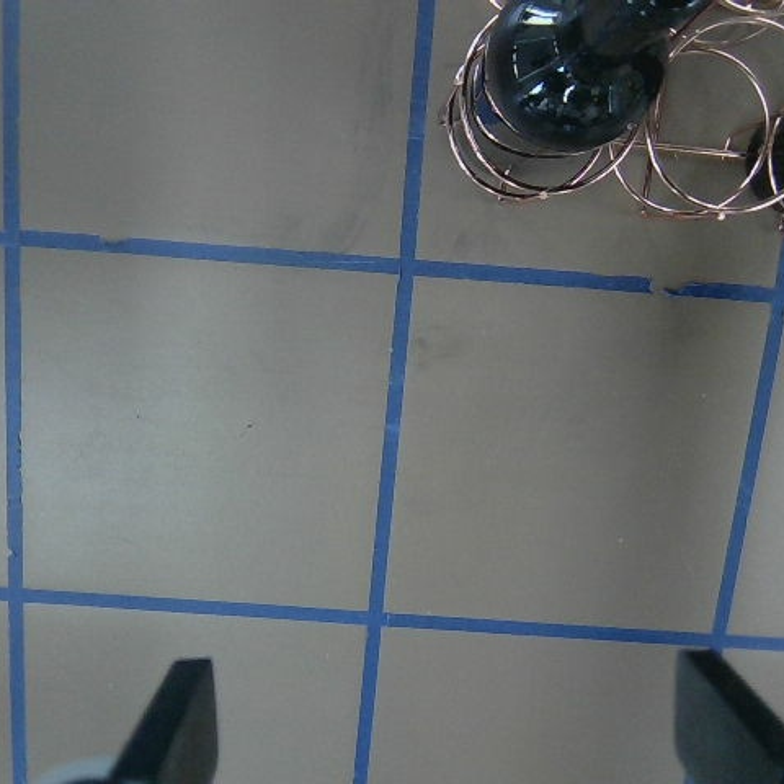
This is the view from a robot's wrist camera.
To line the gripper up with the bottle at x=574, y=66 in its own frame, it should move 5.6 cm to the right and 16.6 cm up.
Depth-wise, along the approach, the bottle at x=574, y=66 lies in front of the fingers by 12.8 cm.
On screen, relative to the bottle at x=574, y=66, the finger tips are lower.
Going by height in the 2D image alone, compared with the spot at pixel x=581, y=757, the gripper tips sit higher.
